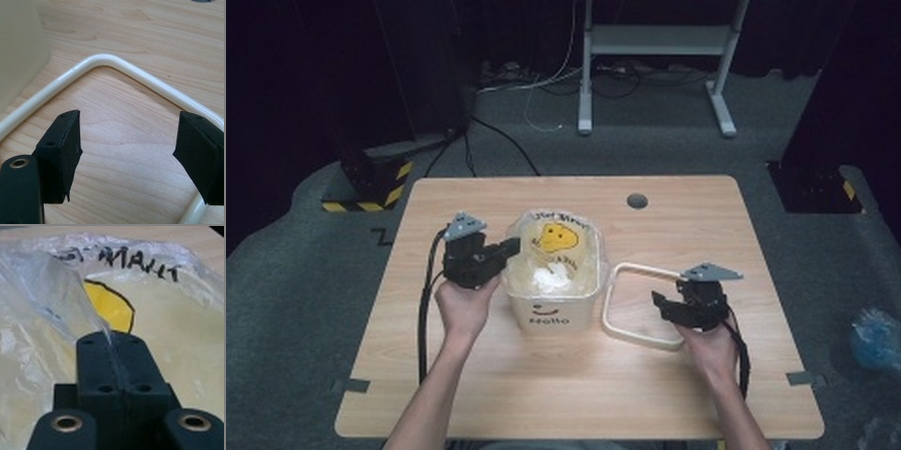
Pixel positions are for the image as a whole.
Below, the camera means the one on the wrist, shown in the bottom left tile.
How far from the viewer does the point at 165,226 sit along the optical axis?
1.982ft

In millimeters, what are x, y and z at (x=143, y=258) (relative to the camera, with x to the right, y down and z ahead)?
(16, -42, 203)

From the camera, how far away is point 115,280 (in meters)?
0.199

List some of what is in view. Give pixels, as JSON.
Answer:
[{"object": "clear plastic bag", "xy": [186, 324]}]

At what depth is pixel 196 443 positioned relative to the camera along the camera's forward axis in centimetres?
6.8

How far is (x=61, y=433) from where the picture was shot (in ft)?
0.228

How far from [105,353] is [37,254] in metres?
0.099

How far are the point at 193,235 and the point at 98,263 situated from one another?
0.449m

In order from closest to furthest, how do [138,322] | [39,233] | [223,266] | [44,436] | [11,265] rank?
[44,436] → [11,265] → [138,322] → [39,233] → [223,266]

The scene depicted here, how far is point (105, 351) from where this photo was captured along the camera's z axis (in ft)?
0.340

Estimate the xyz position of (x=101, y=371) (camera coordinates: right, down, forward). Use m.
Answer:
(-0.003, 0.008, 0.091)

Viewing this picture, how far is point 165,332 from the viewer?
20.3 cm

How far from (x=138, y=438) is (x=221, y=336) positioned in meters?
0.134

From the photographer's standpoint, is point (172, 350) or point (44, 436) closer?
point (44, 436)

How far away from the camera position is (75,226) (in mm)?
525

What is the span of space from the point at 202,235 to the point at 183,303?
447mm

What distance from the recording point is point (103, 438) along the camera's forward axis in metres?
0.081

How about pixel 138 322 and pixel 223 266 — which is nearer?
pixel 138 322
